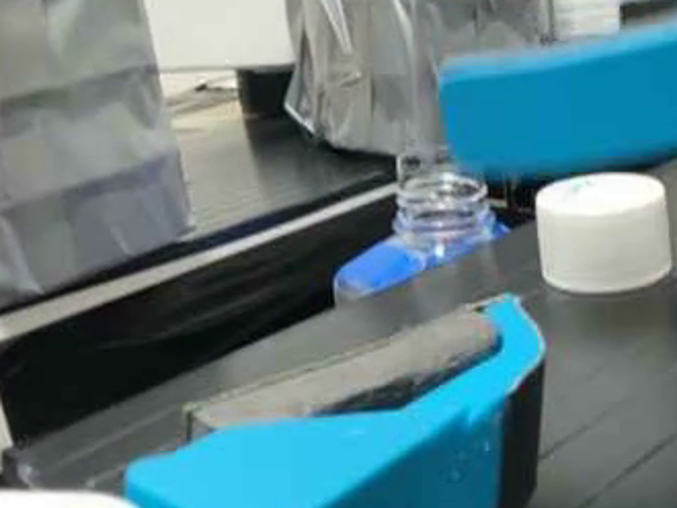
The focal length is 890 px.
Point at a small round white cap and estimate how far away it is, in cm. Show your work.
Pixel: (604, 226)
Edge pixels: (538, 239), (666, 227)
Size in pixels = √((666 − 538)² + (239 − 227)²) = 129 px
True size ≈ 3.7 cm
Distance from the camera = focal length × true size ÷ size in pixels = 890 × 3.7 ÷ 129 = 25.5 cm
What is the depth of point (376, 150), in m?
0.457
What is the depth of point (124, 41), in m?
0.345
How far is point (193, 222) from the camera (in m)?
0.371
